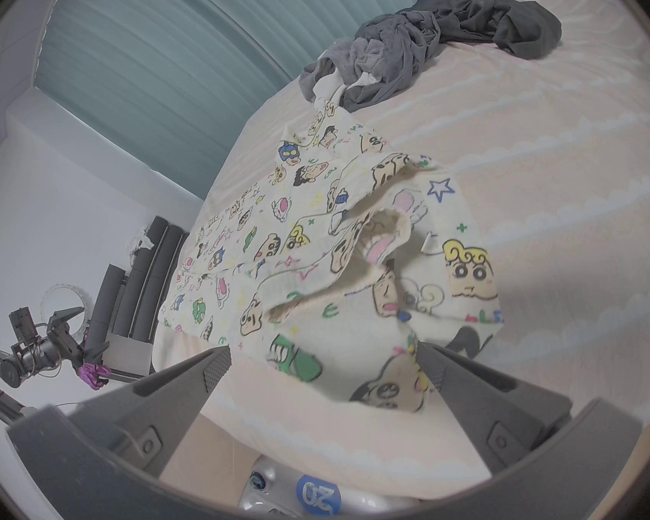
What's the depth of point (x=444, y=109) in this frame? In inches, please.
The camera is 7.2 in from point (x=444, y=109).
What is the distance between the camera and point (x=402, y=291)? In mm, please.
That's 143 mm.
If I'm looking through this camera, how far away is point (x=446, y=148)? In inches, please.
About 6.5 in from the camera.
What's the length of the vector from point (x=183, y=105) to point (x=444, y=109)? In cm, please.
About 190.9 cm, straight-line.
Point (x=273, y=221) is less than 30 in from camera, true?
Yes.
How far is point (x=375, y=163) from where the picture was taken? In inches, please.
Looks like 7.3 in.
